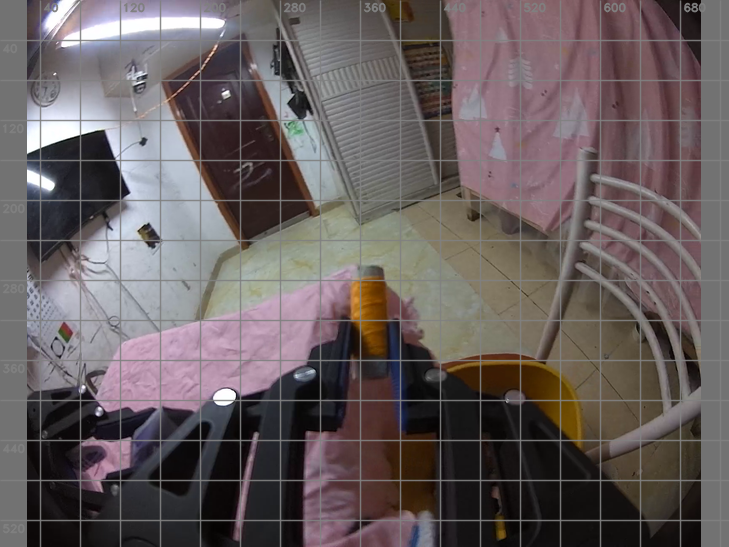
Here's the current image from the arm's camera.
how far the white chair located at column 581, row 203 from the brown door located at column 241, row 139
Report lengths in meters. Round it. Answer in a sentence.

In the real scene, the white chair located at column 581, row 203 and the brown door located at column 241, row 139 are separated by 2.5 meters, point to point.

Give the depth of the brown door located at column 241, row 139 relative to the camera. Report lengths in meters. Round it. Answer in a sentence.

In camera coordinates, the brown door located at column 241, row 139 has a depth of 2.0 meters.

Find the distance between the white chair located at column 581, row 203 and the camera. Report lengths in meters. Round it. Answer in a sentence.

The camera is separated from the white chair located at column 581, row 203 by 0.3 meters.

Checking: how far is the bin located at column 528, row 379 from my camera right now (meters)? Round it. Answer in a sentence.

In this image, the depth of the bin located at column 528, row 379 is roughly 0.3 meters.

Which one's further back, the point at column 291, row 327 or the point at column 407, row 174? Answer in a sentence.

In terms of distance to the camera, between the point at column 291, row 327 and the point at column 407, row 174 the larger belongs to the point at column 407, row 174.

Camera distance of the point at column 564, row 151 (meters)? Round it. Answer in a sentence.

The distance between the lens and the point at column 564, row 151 is 0.8 meters.

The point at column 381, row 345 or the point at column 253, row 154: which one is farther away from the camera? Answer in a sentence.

Of the point at column 381, row 345 and the point at column 253, row 154, the more distant from the viewpoint is the point at column 253, row 154.

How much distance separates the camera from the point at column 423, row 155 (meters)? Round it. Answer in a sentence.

Measured from the camera, the point at column 423, row 155 is 1.9 meters away.

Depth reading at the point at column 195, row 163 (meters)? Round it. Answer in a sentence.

The point at column 195, row 163 sits 1.9 meters from the camera.

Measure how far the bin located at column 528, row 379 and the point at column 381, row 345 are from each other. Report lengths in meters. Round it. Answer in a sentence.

The actual distance between the bin located at column 528, row 379 and the point at column 381, row 345 is close to 0.3 meters.

